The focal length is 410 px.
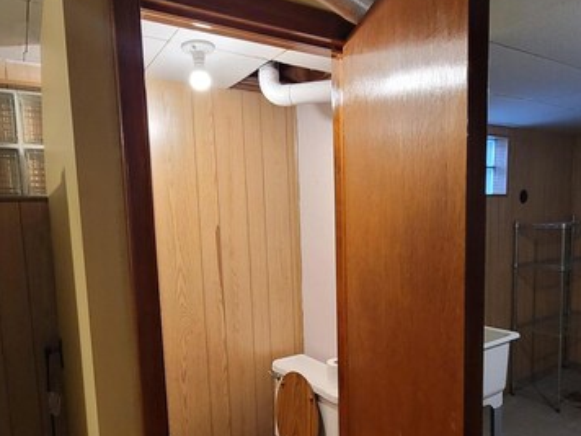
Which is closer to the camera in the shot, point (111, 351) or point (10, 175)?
point (111, 351)

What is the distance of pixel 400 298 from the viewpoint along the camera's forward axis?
93cm

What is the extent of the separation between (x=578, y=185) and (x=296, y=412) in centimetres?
366

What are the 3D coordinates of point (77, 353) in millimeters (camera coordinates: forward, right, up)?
(1135, -634, -406)

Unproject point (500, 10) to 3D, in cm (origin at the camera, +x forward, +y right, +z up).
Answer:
(154, 72, 70)

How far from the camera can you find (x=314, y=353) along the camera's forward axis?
89.3 inches

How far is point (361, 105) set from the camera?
3.65 feet

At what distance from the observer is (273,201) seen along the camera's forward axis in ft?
7.50

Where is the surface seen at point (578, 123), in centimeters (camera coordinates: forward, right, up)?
(357, 233, 74)

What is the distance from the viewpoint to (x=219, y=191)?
83.1 inches

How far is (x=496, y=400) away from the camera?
2137mm

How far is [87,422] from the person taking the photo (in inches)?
40.4

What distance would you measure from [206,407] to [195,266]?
75 centimetres

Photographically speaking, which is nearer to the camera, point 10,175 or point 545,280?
point 10,175

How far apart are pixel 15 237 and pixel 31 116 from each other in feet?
1.90

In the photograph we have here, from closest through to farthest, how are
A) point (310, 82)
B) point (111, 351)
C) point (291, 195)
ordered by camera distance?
point (111, 351)
point (310, 82)
point (291, 195)

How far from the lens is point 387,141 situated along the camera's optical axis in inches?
38.7

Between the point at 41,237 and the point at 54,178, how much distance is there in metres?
0.42

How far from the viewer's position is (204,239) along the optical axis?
6.74 ft

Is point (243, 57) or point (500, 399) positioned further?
point (500, 399)

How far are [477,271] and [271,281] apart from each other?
5.30 feet

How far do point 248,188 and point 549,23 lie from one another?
4.66ft

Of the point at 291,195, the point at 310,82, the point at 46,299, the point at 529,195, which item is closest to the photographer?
the point at 46,299
